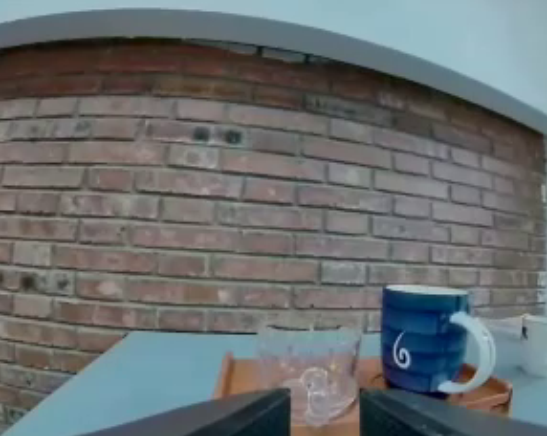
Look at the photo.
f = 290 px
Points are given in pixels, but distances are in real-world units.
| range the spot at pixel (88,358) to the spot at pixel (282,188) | 57.6 centimeters |
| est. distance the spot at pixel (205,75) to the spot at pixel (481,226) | 83.2 centimeters |
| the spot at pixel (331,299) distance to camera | 62.9 centimeters |
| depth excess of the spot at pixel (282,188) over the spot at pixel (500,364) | 26.8 centimeters |
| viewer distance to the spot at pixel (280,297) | 61.7 centimeters |
